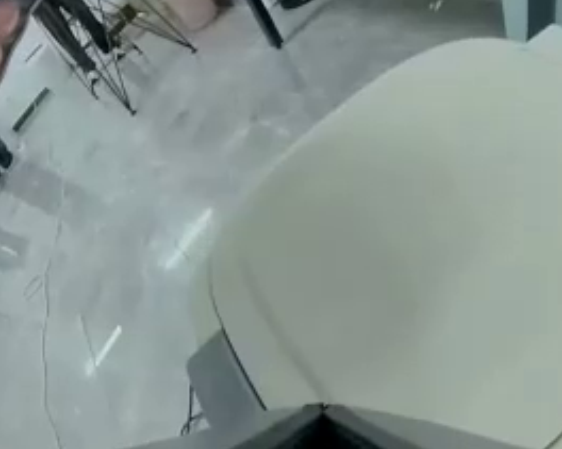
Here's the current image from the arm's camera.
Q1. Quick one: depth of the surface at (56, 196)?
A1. I'd estimate 1574 mm.

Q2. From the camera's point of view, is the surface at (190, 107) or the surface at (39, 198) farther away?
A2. The surface at (39, 198) is the more distant one.

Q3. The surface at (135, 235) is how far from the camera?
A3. Roughly 1005 mm from the viewpoint.

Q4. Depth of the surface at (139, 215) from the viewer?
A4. I'd estimate 1048 mm.

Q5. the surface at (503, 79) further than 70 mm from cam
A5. Yep.

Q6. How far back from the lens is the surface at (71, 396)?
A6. The camera is 803 mm from the surface at (71, 396).

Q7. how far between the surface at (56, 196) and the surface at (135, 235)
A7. Estimated: 946 mm.

